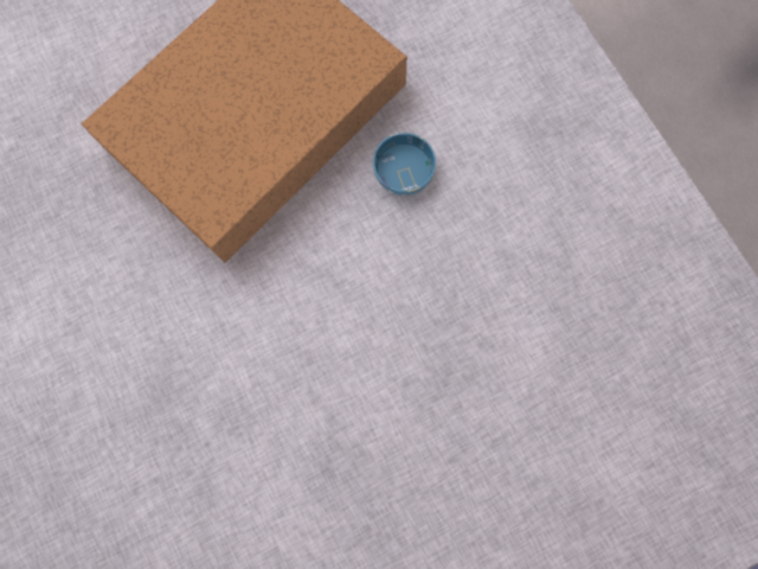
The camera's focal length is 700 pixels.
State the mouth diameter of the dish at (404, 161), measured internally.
5.2 cm

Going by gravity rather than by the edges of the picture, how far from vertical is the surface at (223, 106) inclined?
90°

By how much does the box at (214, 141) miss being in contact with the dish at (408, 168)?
2.8 cm

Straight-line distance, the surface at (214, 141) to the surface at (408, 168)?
17.0 cm

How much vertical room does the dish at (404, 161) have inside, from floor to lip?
1.6 cm

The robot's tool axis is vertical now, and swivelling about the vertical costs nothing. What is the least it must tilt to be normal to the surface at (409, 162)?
0°

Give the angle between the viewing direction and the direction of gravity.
13°

